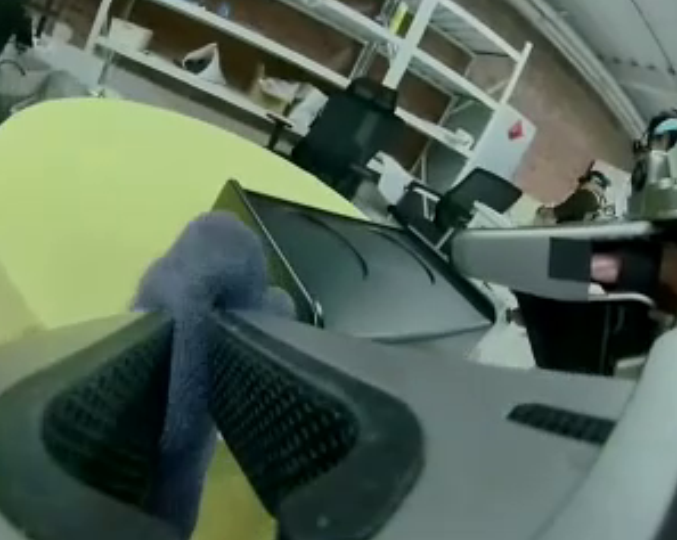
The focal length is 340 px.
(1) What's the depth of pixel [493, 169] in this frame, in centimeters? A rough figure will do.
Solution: 331 cm
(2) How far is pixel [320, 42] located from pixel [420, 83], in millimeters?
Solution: 1088 mm
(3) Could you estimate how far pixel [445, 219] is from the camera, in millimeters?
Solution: 2809 mm
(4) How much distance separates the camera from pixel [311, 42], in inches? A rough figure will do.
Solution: 101 in
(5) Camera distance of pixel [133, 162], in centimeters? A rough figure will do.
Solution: 35 cm
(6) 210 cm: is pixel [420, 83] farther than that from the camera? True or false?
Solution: True
